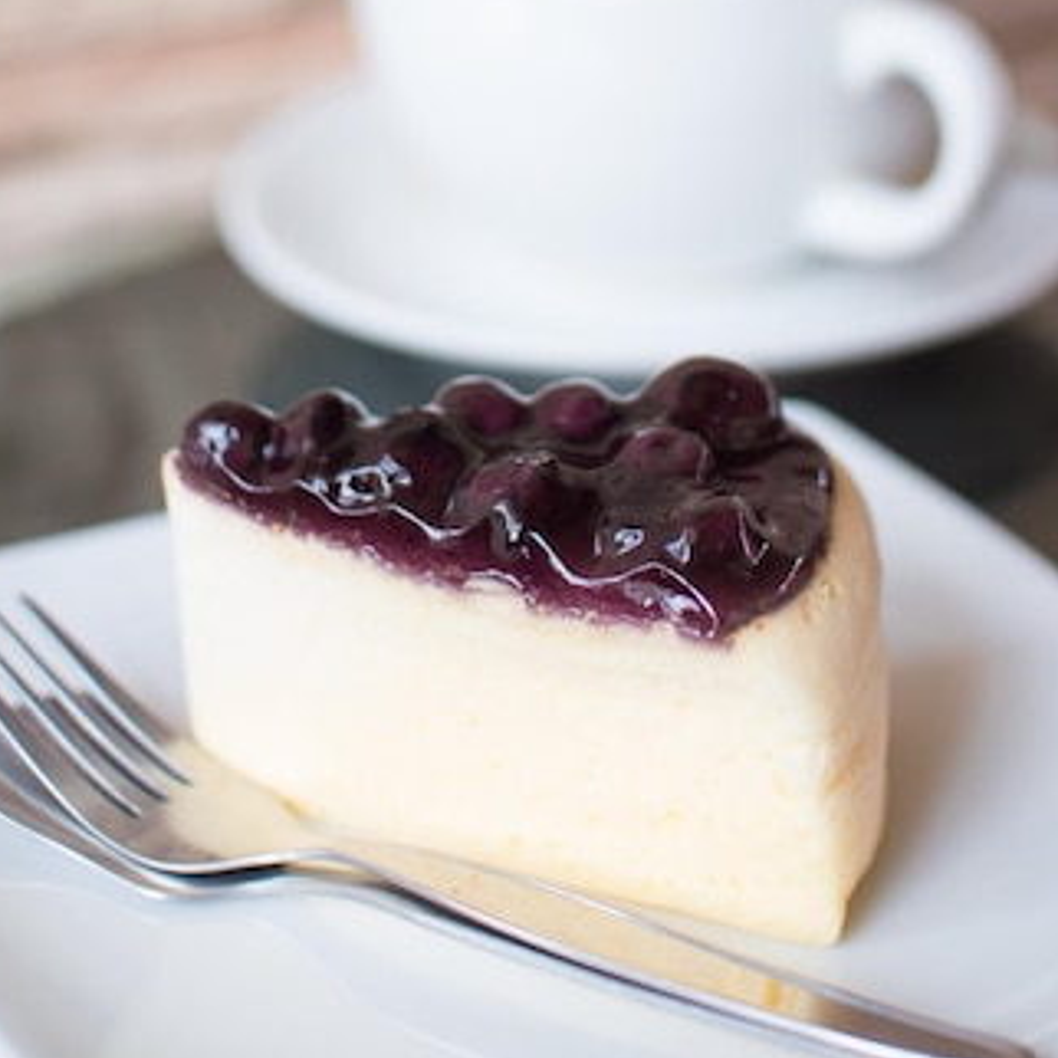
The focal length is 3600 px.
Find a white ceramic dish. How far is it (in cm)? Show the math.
Pixel: (553, 323)
Opposite edges: (225, 238), (1046, 290)
Size in the image = √((1046 − 225)² + (290 − 238)²) = 823 px
Real size ≈ 14.0 cm
Depth = focal length × real size / size in the image = 3600 × 14.0 / 823 = 61.2 cm
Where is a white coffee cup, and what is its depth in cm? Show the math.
Pixel: (688, 93)
Opposite edges: (366, 67), (1010, 113)
Size in the image = √((1010 − 366)² + (113 − 67)²) = 646 px
Real size ≈ 10.8 cm
Depth = focal length × real size / size in the image = 3600 × 10.8 / 646 = 60.2 cm
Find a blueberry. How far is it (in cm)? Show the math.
Pixel: (717, 402)
Opposite edges: (652, 382), (780, 422)
Size in the image = √((780 − 652)² + (422 − 382)²) = 134 px
Real size ≈ 1.8 cm
Depth = focal length × real size / size in the image = 3600 × 1.8 / 134 = 48.4 cm
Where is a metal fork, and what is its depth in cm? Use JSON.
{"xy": [257, 836], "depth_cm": 45.6}
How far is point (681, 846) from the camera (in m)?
0.450
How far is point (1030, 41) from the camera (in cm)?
79.1
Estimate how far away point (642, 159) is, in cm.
60.2
